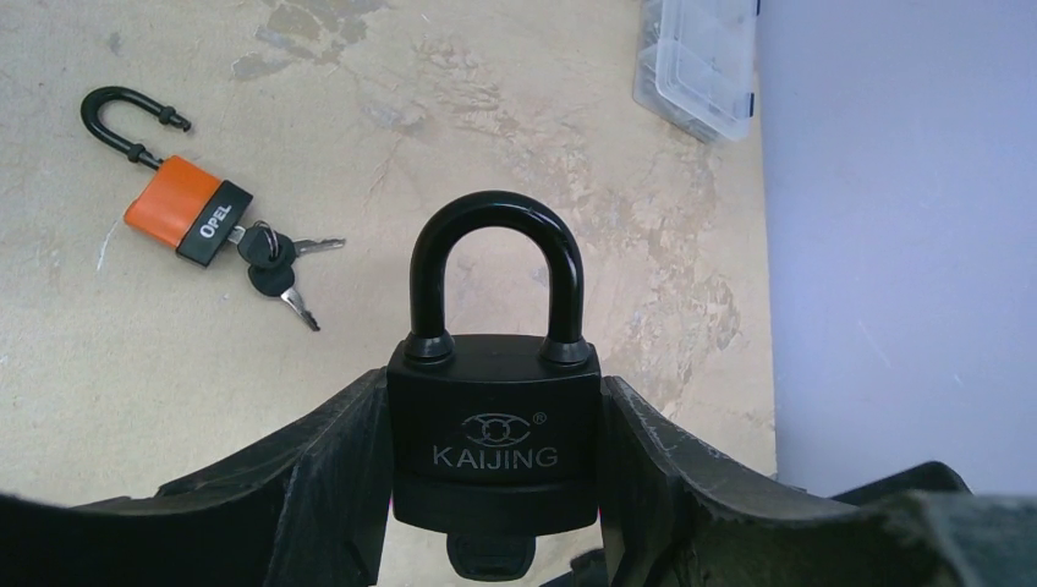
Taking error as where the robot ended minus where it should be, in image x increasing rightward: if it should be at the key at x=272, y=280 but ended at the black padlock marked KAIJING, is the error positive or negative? positive
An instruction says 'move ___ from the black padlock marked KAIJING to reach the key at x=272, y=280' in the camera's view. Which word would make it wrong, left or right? right
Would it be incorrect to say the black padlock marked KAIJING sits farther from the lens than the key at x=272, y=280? yes
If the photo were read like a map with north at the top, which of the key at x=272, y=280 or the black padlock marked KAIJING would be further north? the key
